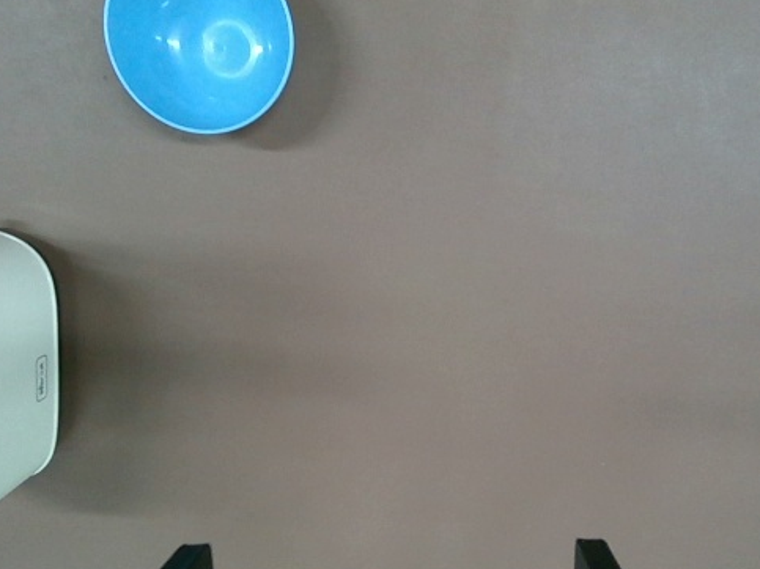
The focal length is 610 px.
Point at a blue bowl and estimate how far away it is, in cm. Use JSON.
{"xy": [199, 29], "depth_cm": 47.2}
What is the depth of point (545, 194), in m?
0.523
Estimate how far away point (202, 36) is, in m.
0.474
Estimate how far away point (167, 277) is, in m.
0.537
